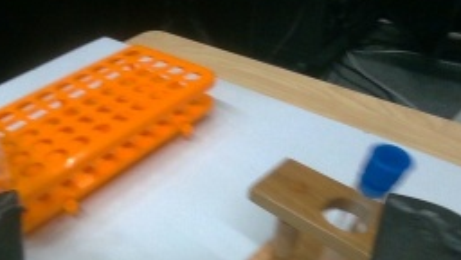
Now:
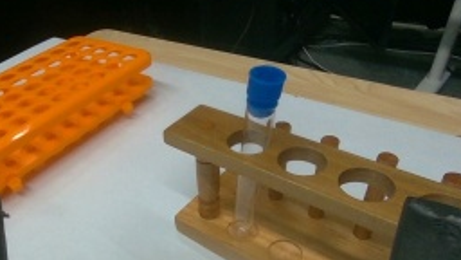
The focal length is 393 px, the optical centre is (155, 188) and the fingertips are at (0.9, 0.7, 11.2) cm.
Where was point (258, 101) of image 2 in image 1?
[374, 184]
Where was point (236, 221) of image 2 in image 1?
out of view
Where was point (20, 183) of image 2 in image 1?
[76, 205]
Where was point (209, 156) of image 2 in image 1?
[298, 222]
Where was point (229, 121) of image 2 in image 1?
[324, 186]
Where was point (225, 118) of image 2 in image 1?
[320, 181]
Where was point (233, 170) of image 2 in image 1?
[323, 242]
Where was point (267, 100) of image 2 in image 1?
[384, 185]
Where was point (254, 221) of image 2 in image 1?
out of view
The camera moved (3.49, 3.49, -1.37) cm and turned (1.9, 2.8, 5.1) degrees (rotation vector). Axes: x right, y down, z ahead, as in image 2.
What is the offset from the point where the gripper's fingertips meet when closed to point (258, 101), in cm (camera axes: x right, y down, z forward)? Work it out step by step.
In image 1: (374, 184)
Lens distortion: small
With the camera's turn undone = (374, 184) rotated by (-1.9, -2.8, -5.1) degrees = (349, 179)
Parallax in x = 349 − 258 = 91 px
Pixels from centre = 349 − 155 = 194 px
Depth = (focal length × move right − pixels from centre × move ahead) / parallax = (393 × 3.49 − 194 × (-1.37)) / 91 = (1371.57 − (-265.78)) / 91 = 1637.35 / 91 = 18.0 cm
Right of the camera = (x − centre x) × depth / focal length = (258 − 155) × 18.0 / 393 = 4.7 cm
Down from the camera = (y − centre y) × depth / focal length = (101 − 188) × 18.0 / 393 = -4.0 cm
Offset = (right, down, depth) − fingertips = (4.7, -4.0, 18.0) − (0.9, 0.7, 11.2) = (3.8, -4.7, 6.8) cm
Would closing now pinch that exact spot? no
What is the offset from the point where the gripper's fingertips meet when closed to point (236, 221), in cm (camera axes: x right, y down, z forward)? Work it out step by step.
In image 1: out of view, so can't triangulate
Depth by eye ≈ 24.1 cm
Right of the camera = (x − centre x) × depth / focal length = (236 − 155) × 24.1 / 393 = 5.0 cm
Down from the camera = (y − centre y) × depth / focal length = (221 − 188) × 24.1 / 393 = 2.0 cm
Offset = (right, down, depth) − fingertips = (5.0, 2.0, 24.1) − (0.9, 0.7, 11.2) = (4.1, 1.3, 12.9) cm
Would closing now pinch that exact spot? no
